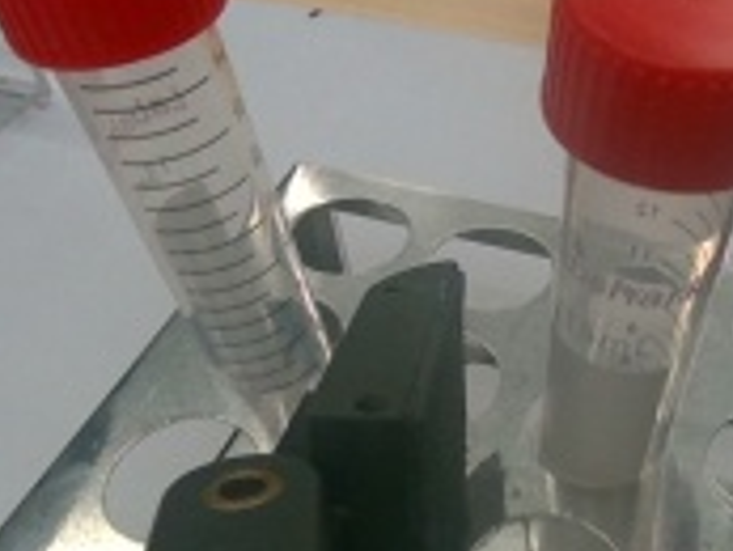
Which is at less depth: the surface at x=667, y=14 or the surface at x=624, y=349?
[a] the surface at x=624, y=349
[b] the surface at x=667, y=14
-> b
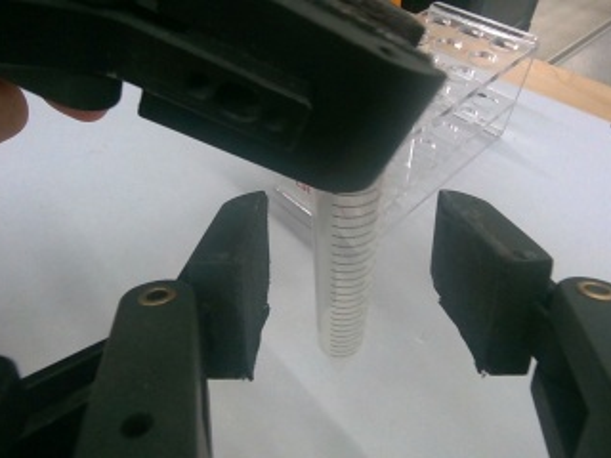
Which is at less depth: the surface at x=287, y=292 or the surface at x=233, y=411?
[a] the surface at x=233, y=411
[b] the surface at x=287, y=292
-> a
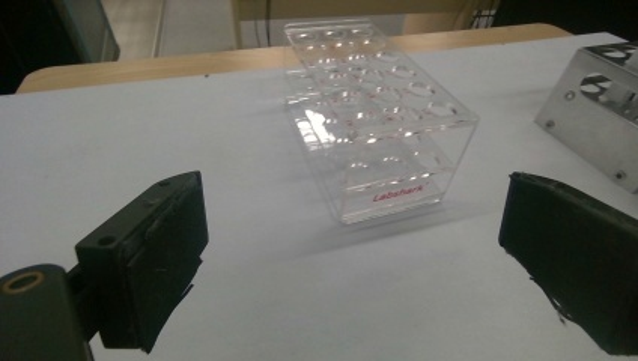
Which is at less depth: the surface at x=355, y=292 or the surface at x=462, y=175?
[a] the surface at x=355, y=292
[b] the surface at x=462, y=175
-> a
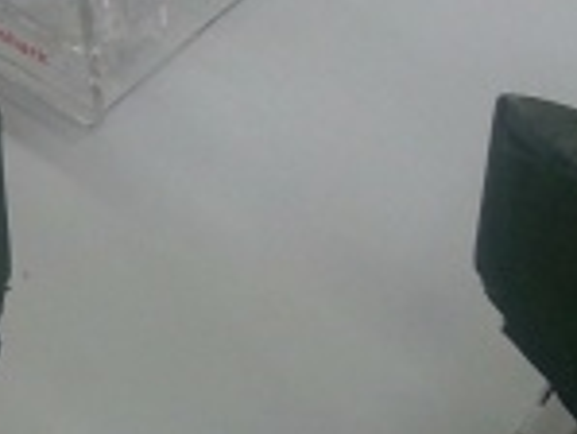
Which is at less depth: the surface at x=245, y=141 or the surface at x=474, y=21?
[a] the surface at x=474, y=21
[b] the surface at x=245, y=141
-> b
